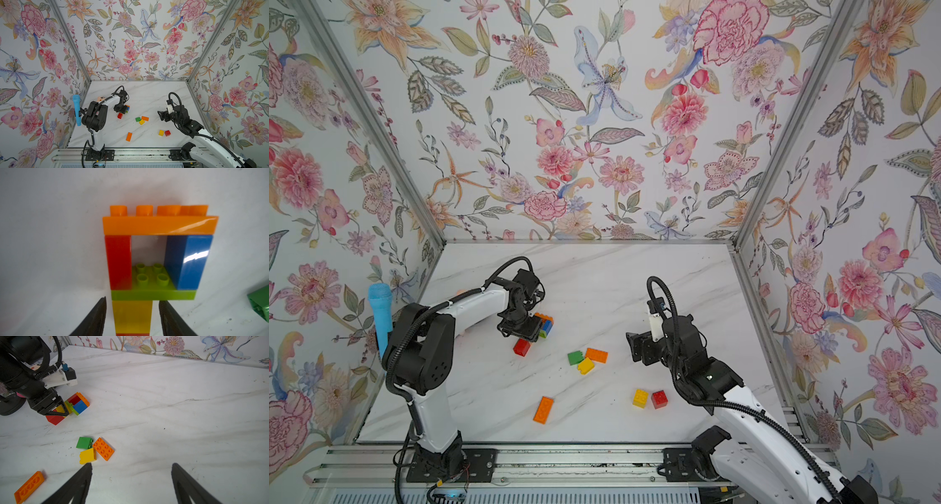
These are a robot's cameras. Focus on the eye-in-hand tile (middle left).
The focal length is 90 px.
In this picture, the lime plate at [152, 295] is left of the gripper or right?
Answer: right
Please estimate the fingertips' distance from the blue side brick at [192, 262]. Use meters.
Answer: 0.067
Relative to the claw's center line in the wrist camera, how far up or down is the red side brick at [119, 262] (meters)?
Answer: up 0.054
